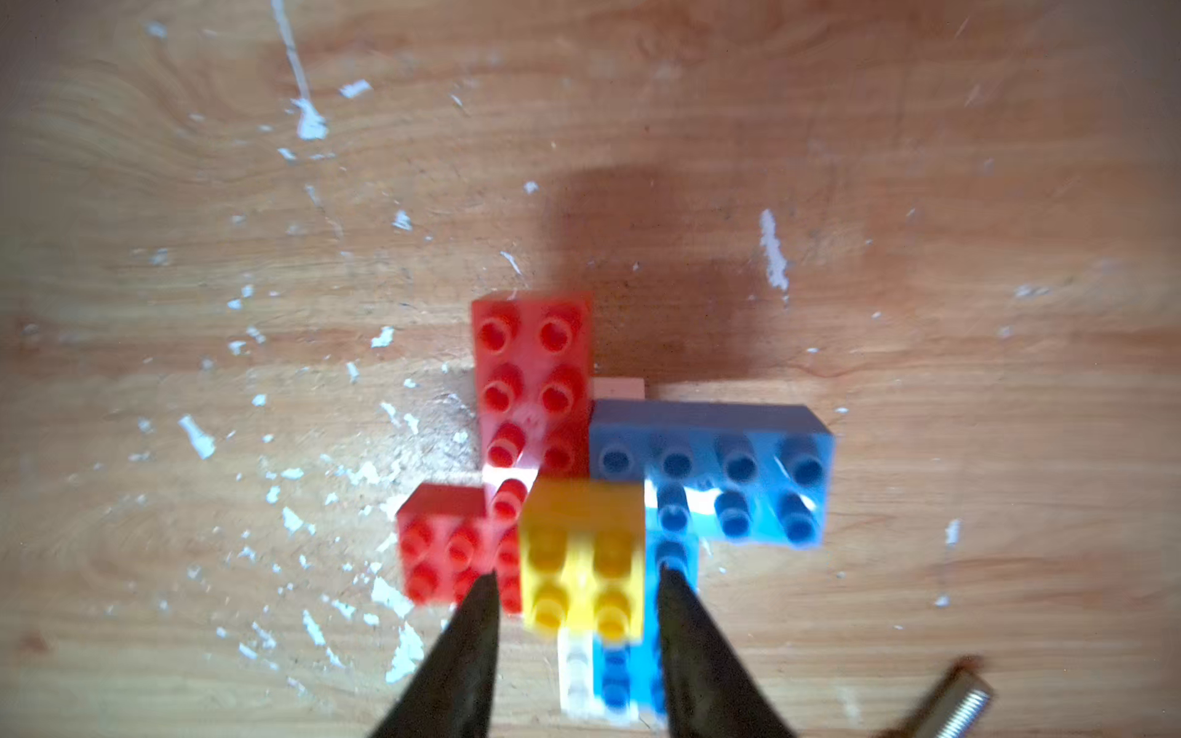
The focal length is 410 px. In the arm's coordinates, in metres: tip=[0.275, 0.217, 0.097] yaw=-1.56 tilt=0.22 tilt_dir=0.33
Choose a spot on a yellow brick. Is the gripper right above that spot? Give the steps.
Yellow brick: at (580, 526)
Where the gripper would land: (582, 594)
Error right in the image: about -0.001 m
Error up in the image: about 0.014 m
Image right, in the arm's axes = (cos(yaw), sin(yaw)) = (cos(-1.56), sin(-1.56)) = (0.011, -1.000)
Image up, in the arm's axes = (-sin(yaw), cos(yaw)) = (1.000, 0.011)
Move = error right * image right + error up * image up = -0.001 * (0.011, -1.000) + 0.014 * (1.000, 0.011) = (0.014, 0.001) m
Goal = tip + move = (0.275, 0.217) + (0.014, 0.001) = (0.289, 0.218) m
Distance to move = sqrt(0.014^2 + 0.001^2) = 0.014 m
Lined up (within 0.02 m)? 0.014 < 0.02, so yes
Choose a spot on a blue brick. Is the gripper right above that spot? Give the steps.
Blue brick: at (732, 467)
Where the gripper would land: (582, 594)
Error right in the image: about 0.038 m
Error up in the image: about 0.021 m
Image right, in the arm's axes = (cos(yaw), sin(yaw)) = (cos(-1.56), sin(-1.56)) = (0.011, -1.000)
Image up, in the arm's axes = (-sin(yaw), cos(yaw)) = (1.000, 0.011)
Move = error right * image right + error up * image up = 0.038 * (0.011, -1.000) + 0.021 * (1.000, 0.011) = (0.021, -0.038) m
Goal = tip + move = (0.275, 0.217) + (0.021, -0.038) = (0.296, 0.179) m
Distance to move = sqrt(0.021^2 + (-0.038)^2) = 0.043 m
Lined up (within 0.02 m)? 0.043 >= 0.02, so no
